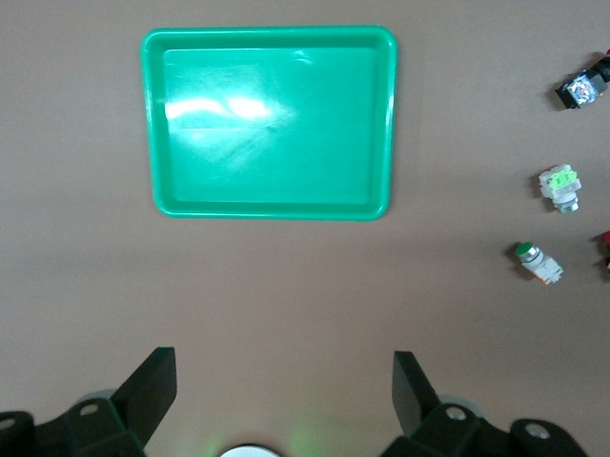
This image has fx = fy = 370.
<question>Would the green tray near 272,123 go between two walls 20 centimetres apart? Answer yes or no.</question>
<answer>no</answer>
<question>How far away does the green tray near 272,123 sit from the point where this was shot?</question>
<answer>roughly 523 millimetres</answer>
